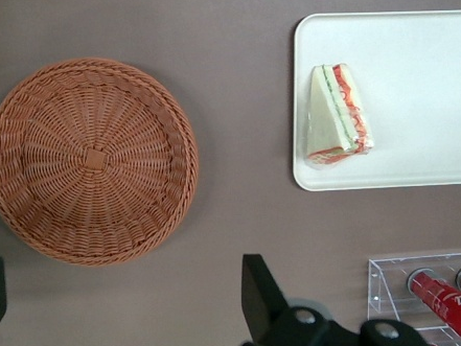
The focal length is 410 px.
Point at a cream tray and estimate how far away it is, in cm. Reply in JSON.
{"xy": [427, 78], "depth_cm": 61.1}
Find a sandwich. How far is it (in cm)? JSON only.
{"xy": [338, 117], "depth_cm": 54.2}
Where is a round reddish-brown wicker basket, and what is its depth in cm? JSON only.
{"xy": [92, 159], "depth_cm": 60.0}
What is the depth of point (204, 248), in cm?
64.0
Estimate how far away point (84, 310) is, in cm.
64.8
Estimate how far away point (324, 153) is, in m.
0.568
